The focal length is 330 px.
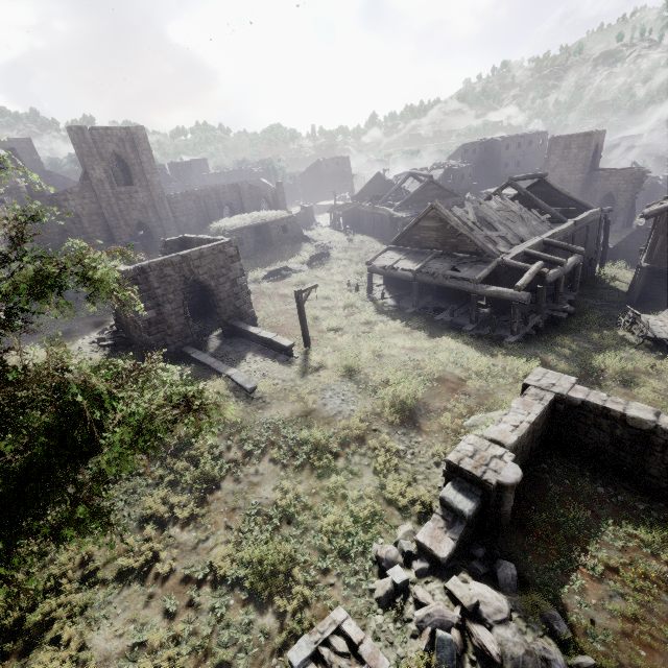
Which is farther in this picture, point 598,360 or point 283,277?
point 283,277

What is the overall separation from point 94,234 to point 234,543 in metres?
32.6

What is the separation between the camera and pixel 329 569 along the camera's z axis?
8.23 metres

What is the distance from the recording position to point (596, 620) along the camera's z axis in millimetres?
7172

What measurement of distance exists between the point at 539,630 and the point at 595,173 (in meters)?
51.5

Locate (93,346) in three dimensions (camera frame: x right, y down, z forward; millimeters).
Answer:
(-14057, 701, 19516)

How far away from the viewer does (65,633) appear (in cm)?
693

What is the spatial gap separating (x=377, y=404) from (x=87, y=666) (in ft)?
33.5

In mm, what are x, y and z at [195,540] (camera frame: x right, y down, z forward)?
(-3717, 5540, 8977)

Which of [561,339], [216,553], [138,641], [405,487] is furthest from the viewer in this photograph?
[561,339]

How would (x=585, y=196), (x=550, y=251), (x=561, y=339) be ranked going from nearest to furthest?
(x=561, y=339) → (x=550, y=251) → (x=585, y=196)

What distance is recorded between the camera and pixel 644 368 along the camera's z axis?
15562 mm

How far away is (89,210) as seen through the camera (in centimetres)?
2983

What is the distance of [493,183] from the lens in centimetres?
5853

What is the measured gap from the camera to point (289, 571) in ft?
26.9

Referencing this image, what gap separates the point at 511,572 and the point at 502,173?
207ft

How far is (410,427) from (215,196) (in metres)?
35.6

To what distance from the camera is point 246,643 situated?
6832 millimetres

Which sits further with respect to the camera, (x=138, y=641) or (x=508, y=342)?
(x=508, y=342)

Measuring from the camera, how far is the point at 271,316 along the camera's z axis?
23.0 meters

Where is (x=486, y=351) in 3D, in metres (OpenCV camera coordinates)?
(7.79, 0.88, 17.02)

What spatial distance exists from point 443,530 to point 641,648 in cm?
409

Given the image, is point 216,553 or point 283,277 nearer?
point 216,553
